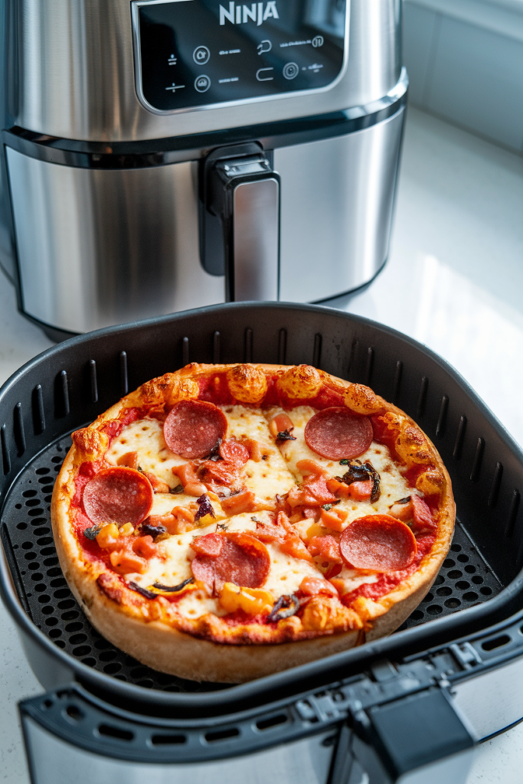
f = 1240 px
Estimate how far from the lens the pepperoni slice at (x=234, y=563) is. I need it in centimetres.
That's 61.6 centimetres.
Need the closer of the surface at (x=380, y=99) and the pizza at (x=250, y=520) to the camera.
I'd say the pizza at (x=250, y=520).
What distance separates the surface at (x=320, y=105) from the camera (centimetres)?
It's about 72.9 centimetres away.
The surface at (x=442, y=303) and the basket vent slot at (x=38, y=410): which one is nearer to the camera?
The basket vent slot at (x=38, y=410) is in front.
